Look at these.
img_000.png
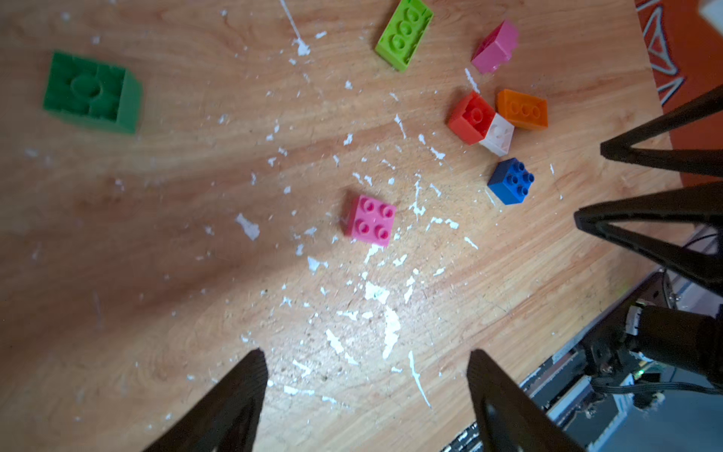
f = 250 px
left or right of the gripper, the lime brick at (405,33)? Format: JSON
{"value": "right"}
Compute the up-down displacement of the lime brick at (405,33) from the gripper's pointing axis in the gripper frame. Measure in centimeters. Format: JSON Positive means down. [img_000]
{"down_cm": -12.5}
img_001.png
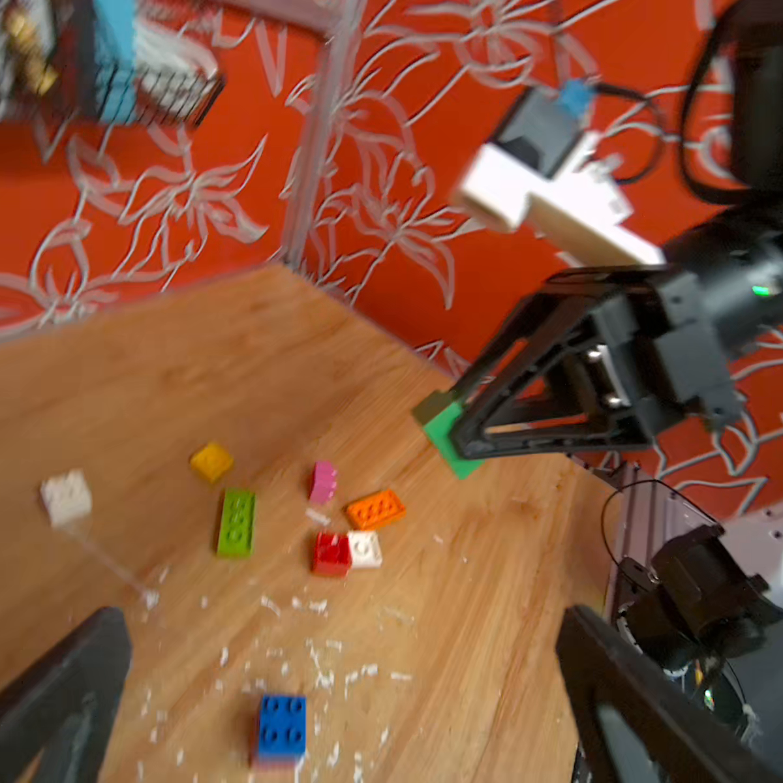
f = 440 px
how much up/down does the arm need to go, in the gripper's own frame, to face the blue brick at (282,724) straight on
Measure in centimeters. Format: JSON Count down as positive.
{"down_cm": 24.9}
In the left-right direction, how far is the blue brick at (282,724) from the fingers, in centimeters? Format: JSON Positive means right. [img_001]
{"right_cm": -4.0}
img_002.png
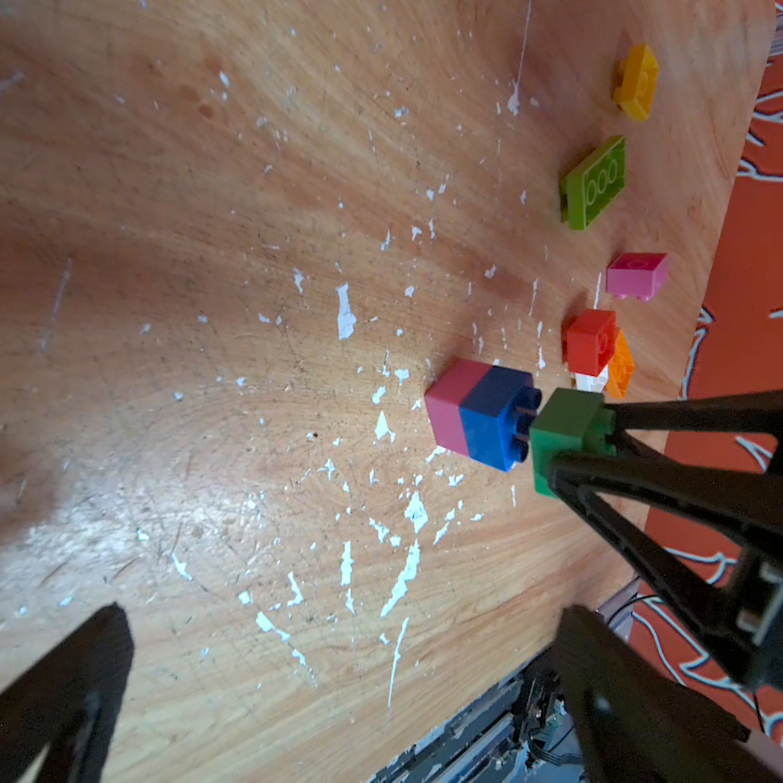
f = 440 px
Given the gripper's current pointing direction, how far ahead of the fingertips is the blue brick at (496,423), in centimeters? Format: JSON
{"value_cm": 9.4}
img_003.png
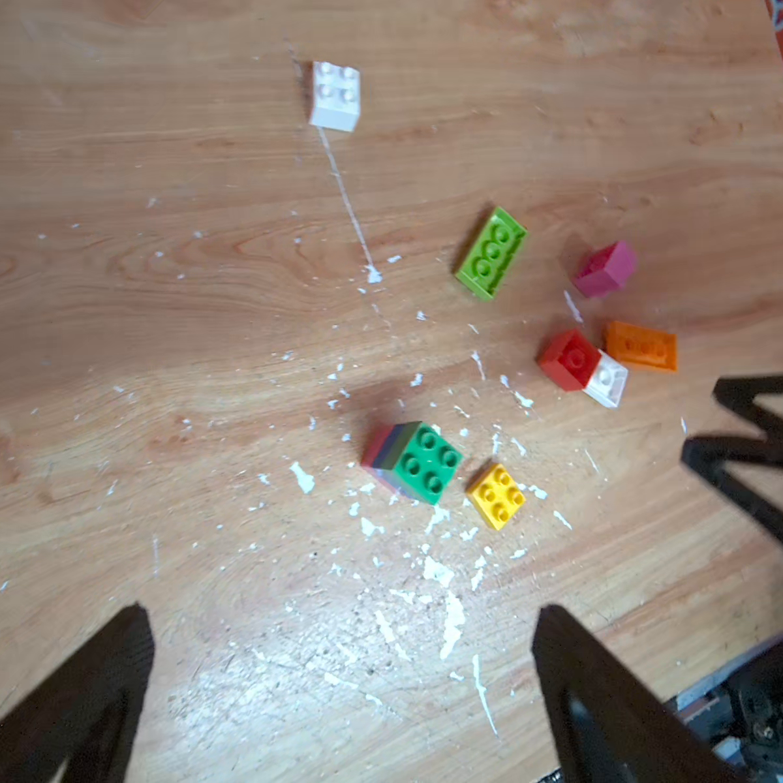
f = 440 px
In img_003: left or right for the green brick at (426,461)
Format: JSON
{"value": "right"}
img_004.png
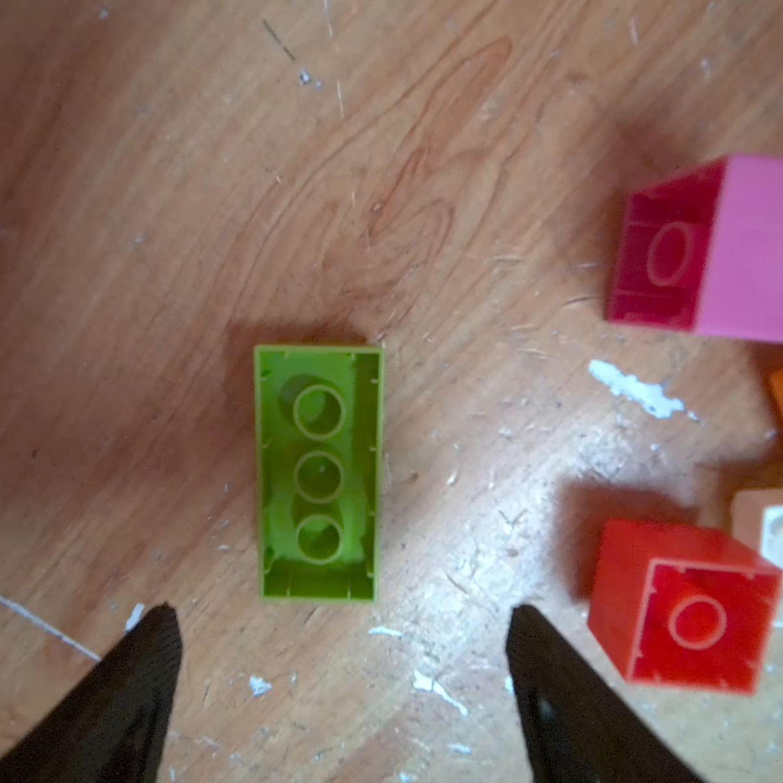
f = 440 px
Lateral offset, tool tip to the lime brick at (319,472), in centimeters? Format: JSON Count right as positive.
{"right_cm": -0.5}
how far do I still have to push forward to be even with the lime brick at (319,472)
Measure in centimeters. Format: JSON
{"value_cm": 2.9}
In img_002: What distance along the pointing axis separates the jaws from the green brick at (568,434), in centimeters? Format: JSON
{"value_cm": 8.0}
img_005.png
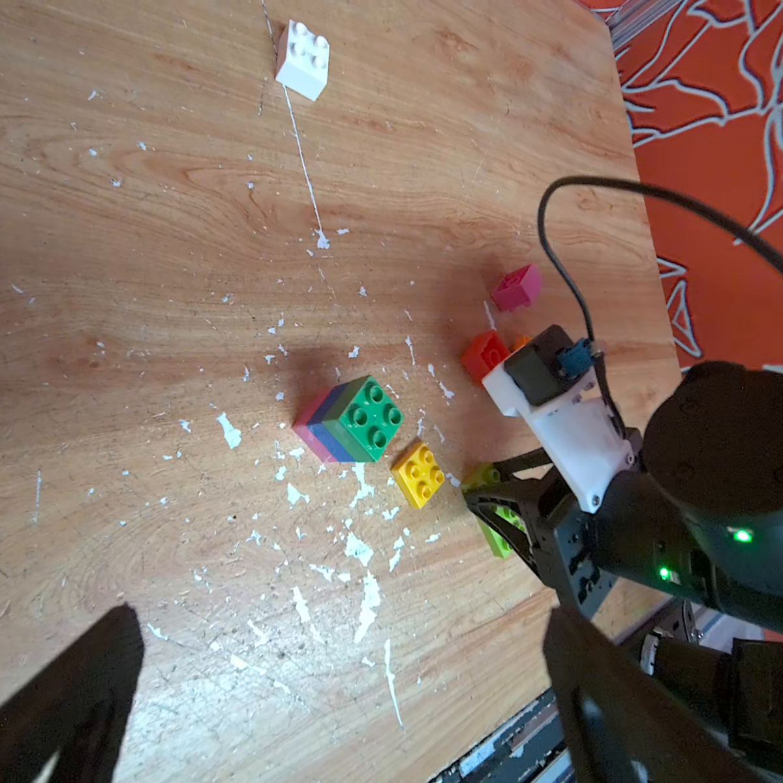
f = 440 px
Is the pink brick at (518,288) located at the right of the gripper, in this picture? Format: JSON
{"value": true}
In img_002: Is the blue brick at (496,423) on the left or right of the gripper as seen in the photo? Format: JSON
{"value": "right"}
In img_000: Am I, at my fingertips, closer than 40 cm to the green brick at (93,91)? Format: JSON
{"value": true}
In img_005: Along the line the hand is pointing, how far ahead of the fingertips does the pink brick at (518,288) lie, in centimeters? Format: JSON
{"value_cm": 30.5}
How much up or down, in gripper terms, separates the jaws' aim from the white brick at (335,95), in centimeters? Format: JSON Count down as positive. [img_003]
{"down_cm": -11.4}
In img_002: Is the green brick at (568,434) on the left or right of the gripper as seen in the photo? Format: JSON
{"value": "right"}
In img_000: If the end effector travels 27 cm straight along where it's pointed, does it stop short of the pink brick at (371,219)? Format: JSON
{"value": false}
